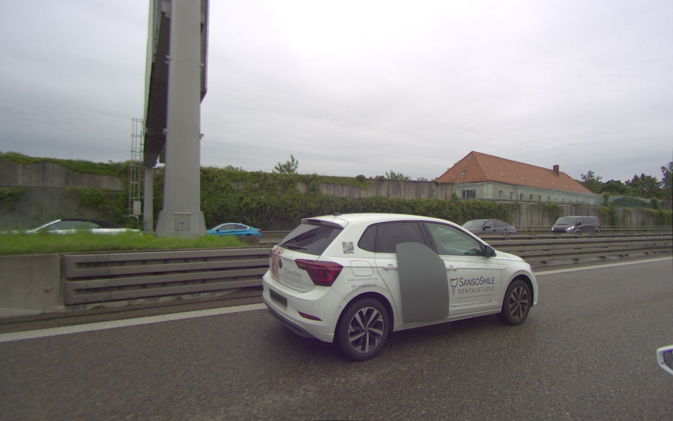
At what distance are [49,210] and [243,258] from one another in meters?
34.0

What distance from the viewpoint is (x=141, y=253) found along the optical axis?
8.68ft

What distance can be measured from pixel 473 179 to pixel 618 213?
105ft

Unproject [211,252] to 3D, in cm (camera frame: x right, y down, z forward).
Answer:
(-105, 31, 284)

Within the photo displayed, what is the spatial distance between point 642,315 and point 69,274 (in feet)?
27.6

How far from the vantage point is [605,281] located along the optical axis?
769 centimetres

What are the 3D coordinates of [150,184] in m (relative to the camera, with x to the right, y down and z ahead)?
(-16.64, -2.45, 30.42)

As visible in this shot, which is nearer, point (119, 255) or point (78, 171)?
point (119, 255)

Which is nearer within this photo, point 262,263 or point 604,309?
point 262,263

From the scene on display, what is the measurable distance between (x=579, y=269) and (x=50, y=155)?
119ft

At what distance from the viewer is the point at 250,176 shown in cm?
3569

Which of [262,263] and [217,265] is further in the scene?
[262,263]

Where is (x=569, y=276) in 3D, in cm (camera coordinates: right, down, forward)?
(558, 147, 835)

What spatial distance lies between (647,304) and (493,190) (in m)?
46.6

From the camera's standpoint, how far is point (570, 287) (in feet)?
23.2

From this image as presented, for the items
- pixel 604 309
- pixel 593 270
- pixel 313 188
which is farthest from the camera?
pixel 313 188

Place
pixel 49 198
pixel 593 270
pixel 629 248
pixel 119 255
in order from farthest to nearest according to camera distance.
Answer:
pixel 49 198
pixel 629 248
pixel 593 270
pixel 119 255

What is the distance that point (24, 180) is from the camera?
27.4 meters

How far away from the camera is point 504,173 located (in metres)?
54.0

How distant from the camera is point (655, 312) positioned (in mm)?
5259

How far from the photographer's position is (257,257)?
2.93m

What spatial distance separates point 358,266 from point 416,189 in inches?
1532

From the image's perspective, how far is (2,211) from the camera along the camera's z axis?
26.5m
